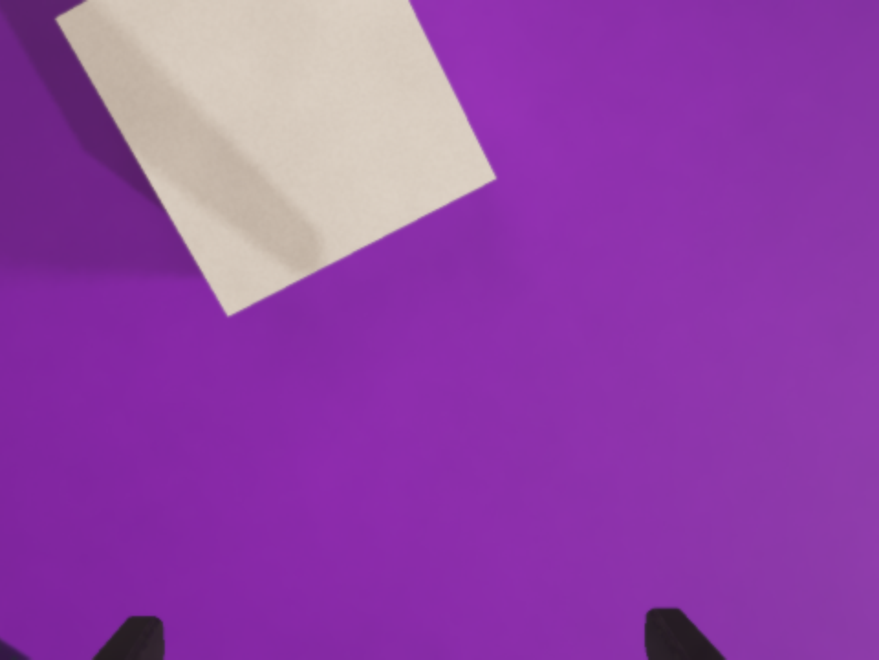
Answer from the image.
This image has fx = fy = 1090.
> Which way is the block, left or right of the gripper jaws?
Left, that's it.
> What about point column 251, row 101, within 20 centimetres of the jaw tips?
Yes
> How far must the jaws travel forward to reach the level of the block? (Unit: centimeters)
5 centimetres from the fingertips.
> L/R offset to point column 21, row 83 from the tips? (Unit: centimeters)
Looks like 8 centimetres to the left.
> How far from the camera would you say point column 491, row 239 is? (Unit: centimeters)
Close to 24 centimetres.
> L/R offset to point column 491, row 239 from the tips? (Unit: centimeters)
It comes to 2 centimetres to the right.
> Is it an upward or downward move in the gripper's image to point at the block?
Needs to go up.
